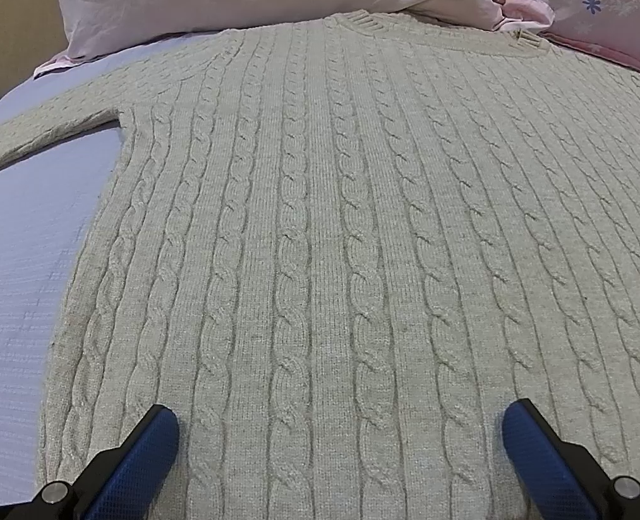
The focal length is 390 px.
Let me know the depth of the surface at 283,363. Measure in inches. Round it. 4in
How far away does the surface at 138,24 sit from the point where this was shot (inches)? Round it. 11in
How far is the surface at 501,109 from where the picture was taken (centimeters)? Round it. 19cm
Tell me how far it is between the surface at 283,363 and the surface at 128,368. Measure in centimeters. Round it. 5cm
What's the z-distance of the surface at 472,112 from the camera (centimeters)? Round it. 19cm
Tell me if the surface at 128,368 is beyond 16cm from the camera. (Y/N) N
